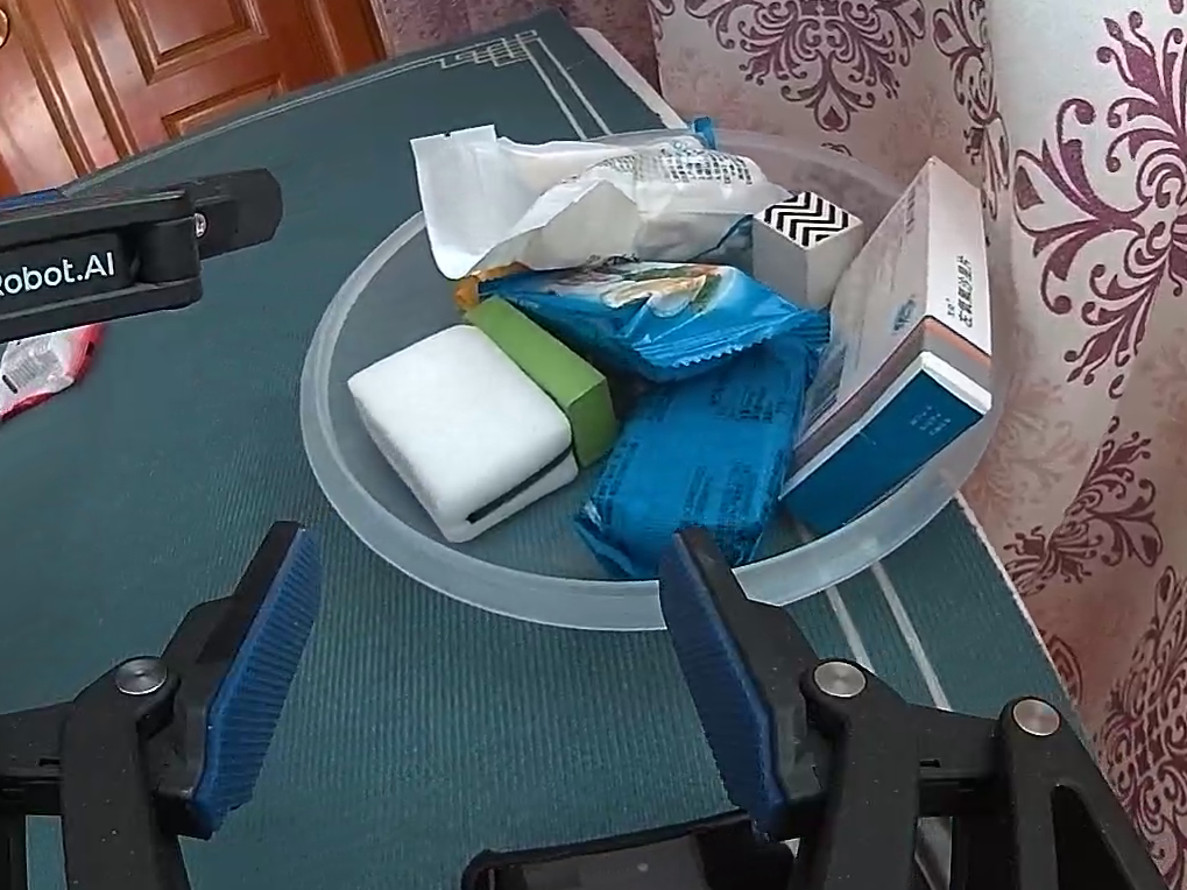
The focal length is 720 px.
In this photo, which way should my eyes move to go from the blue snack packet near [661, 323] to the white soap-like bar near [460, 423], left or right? Left
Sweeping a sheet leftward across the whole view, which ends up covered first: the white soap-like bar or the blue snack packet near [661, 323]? The blue snack packet
